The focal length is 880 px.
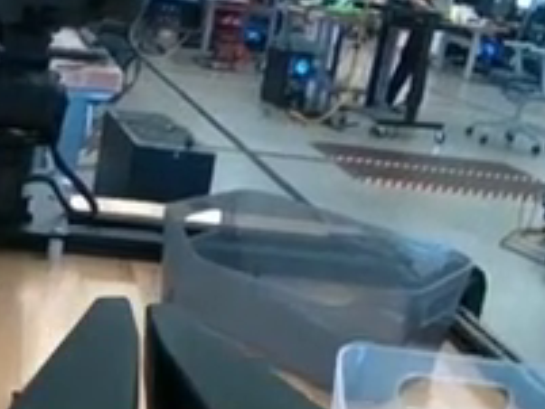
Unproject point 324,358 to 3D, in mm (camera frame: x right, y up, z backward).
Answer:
(31, -102, -604)

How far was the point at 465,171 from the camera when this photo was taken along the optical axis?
18.275 feet

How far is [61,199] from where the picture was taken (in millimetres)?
807

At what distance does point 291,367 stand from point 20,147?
300mm

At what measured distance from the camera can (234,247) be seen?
2.529ft

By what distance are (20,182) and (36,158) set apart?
36 mm

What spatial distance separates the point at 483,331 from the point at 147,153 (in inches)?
79.09

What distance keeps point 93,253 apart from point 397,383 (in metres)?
0.348

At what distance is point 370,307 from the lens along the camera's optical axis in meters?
0.602

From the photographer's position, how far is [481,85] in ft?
20.151

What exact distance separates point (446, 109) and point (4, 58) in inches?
215.84

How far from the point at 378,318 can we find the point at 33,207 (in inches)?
13.48

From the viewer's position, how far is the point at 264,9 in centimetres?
559.4

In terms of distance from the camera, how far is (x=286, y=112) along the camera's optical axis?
5.906 m

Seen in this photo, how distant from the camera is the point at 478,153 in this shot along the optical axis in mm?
5830

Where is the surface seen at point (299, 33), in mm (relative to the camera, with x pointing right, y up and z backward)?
(147, 1085, -5763)

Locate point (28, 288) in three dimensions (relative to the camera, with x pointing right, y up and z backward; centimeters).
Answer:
(-18.6, -6.5, -65.7)

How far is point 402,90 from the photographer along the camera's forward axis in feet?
19.453
